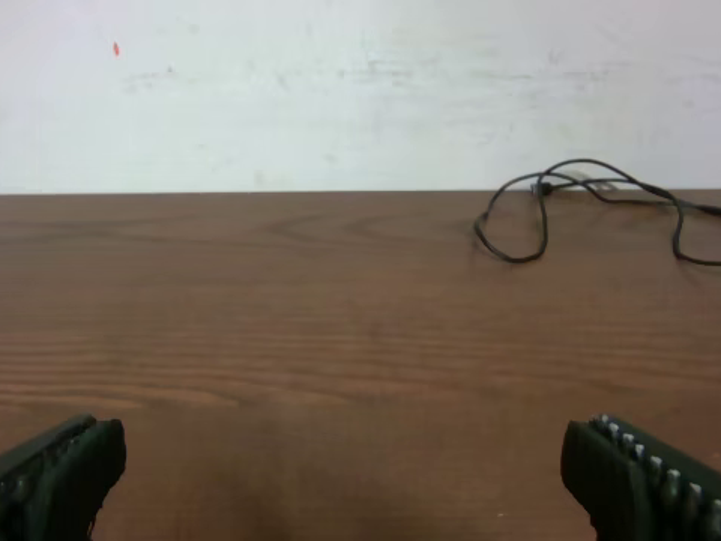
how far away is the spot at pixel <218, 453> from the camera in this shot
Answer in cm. 28.7
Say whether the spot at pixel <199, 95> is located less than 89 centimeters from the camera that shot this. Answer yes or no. Yes.
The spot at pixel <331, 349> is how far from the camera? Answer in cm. 36.8
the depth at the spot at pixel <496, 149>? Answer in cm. 61.0
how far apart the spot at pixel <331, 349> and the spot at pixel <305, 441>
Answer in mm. 85
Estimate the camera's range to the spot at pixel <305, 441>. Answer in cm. 29.6
